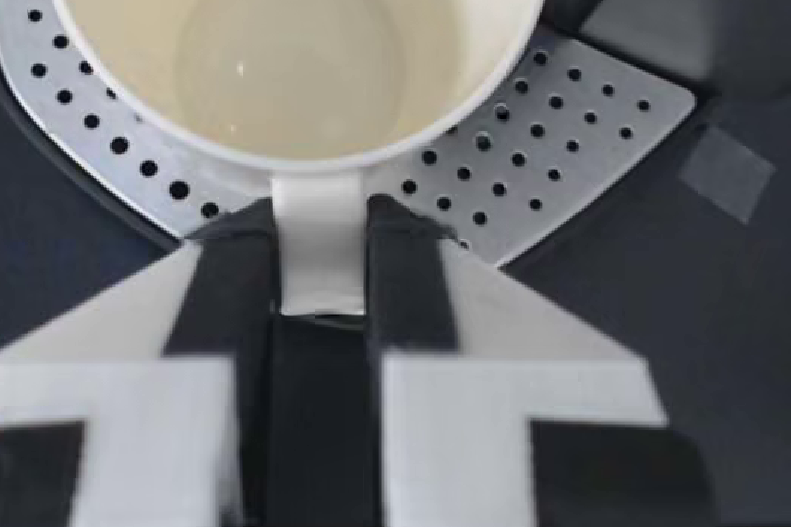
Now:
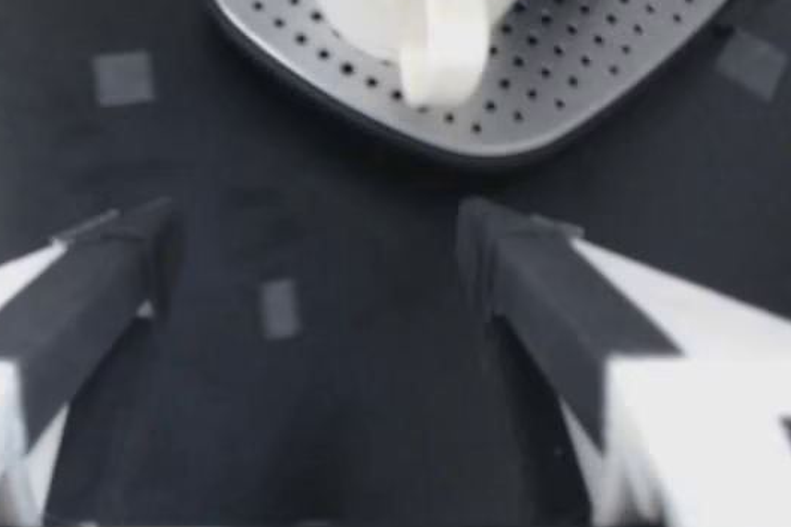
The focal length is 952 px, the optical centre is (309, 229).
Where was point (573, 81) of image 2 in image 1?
[480, 215]
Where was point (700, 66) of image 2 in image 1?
[660, 174]
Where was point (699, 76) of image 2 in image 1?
[657, 188]
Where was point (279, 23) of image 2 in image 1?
[91, 121]
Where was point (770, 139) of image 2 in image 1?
[742, 275]
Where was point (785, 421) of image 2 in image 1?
on the gripper
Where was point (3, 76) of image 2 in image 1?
out of view
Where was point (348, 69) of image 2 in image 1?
[182, 186]
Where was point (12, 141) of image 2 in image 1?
out of view
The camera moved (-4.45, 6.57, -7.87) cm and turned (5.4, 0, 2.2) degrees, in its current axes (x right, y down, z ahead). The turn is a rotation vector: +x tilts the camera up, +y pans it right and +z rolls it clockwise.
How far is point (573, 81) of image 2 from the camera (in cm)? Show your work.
Same point in image 1: (480, 215)
Lens distortion: small
Without the rotation = (480, 215) rotated by (-5.4, 0, -2.2) degrees = (482, 298)
Shift in y = 298 - 81 = 217 px
Pixels from centre = 298 - 229 = 69 px
Depth = (focal length * move down - pixels from centre * move ahead) / shift = (952 * 6.57 - 69 * (-7.87)) / 217 = (6254.64 - (-543.03)) / 217 = 6797.67 / 217 = 31.3 cm
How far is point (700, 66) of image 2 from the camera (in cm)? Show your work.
Same point in image 1: (660, 174)
Lens distortion: small
Without the rotation = (660, 174) rotated by (-5.4, 0, -2.2) degrees = (659, 250)
Shift in y = 250 - 66 = 184 px
Pixels from centre = 250 - 229 = 21 px
Depth = (focal length * move down - pixels from centre * move ahead) / shift = (952 * 6.57 - 21 * (-7.87)) / 184 = (6254.64 - (-165.27)) / 184 = 6419.91 / 184 = 34.9 cm
